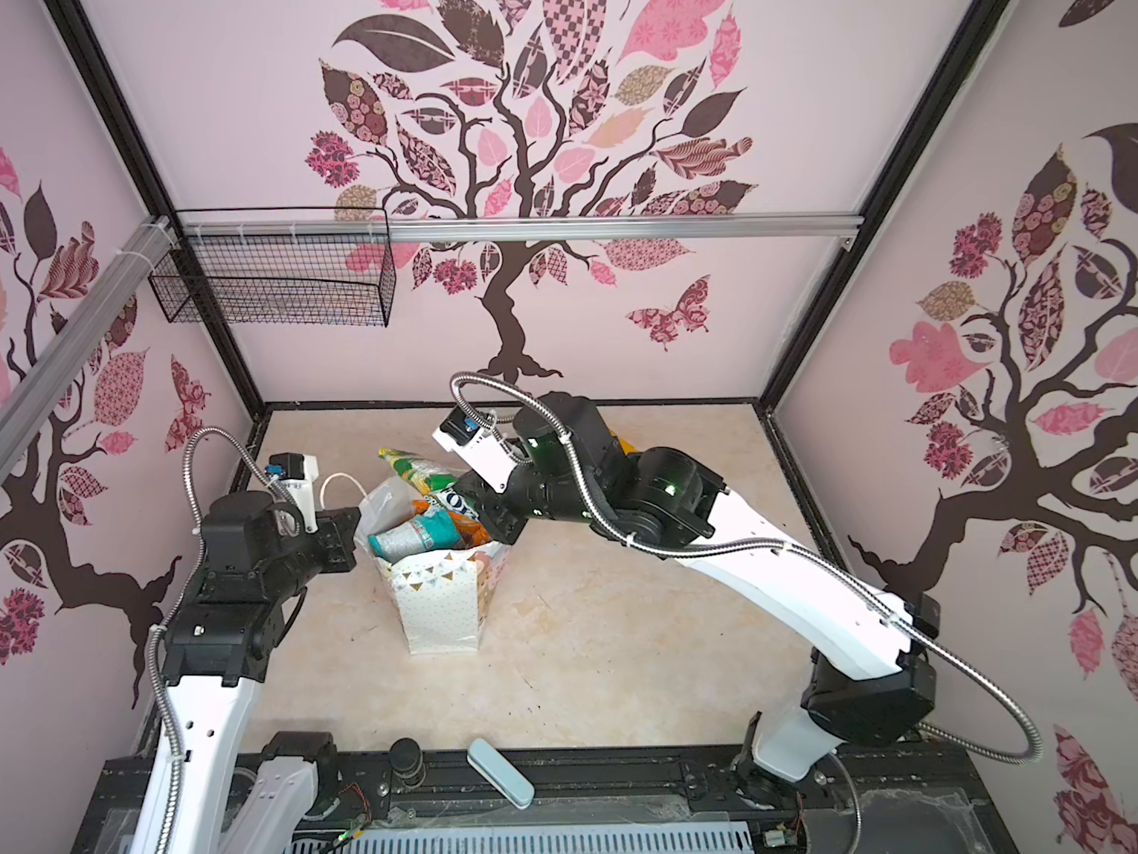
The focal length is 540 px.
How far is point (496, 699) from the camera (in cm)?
83.6
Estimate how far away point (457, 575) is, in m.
0.723
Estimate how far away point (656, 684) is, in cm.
85.2
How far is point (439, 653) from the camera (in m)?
0.874
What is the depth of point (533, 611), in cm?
92.2
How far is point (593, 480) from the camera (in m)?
0.446
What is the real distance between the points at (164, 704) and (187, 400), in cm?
70.3
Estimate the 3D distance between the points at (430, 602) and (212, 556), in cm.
32.4
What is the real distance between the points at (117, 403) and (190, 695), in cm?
56.1
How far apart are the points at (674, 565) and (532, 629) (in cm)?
28.7
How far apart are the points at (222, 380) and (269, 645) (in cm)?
80.8
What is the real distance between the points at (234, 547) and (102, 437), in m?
0.452
